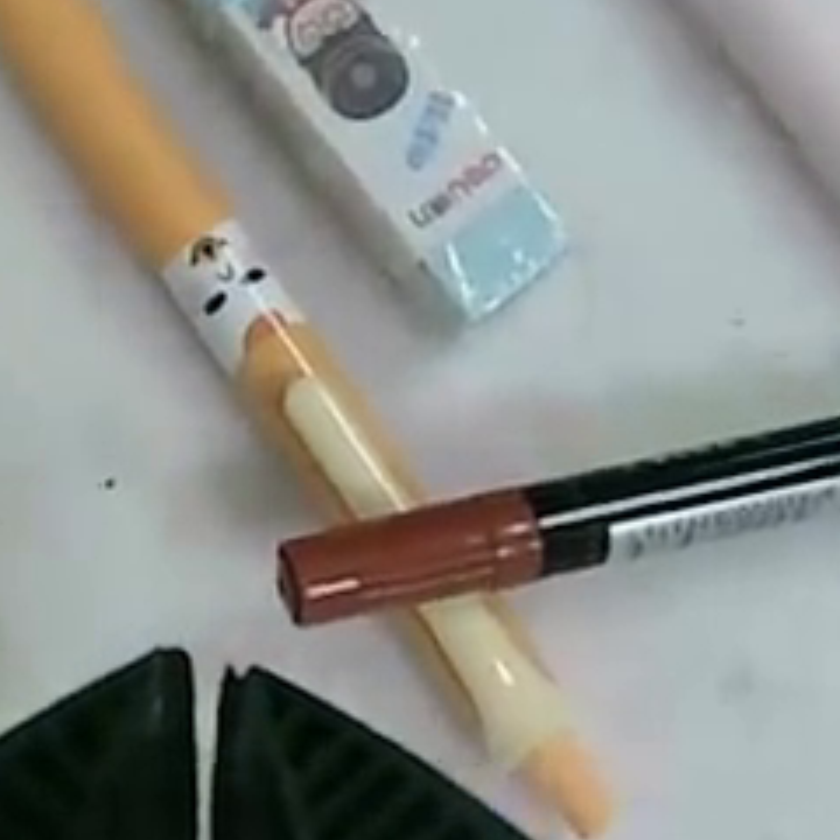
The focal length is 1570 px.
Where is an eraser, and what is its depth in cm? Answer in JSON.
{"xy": [446, 204], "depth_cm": 16.7}
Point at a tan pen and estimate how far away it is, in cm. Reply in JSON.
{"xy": [54, 43], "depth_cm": 16.6}
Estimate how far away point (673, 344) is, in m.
0.178
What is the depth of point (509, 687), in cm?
16.6
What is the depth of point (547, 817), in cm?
17.4
